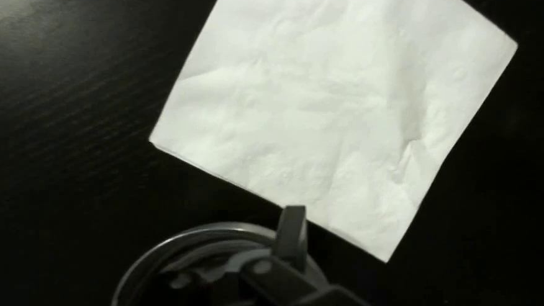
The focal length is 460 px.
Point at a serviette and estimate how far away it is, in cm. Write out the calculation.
Position in the image: (325, 94)
Endpoints: (209, 15), (458, 140)
Span in the image = √((458 - 209)² + (140 - 15)²) = 279 px
True span ≈ 16.7 cm
Distance from the camera = focal length · true span / span in the image = 460 · 16.7 / 279 = 27.5 cm
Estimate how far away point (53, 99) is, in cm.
26.5
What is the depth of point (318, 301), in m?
0.095
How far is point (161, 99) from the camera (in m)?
0.270
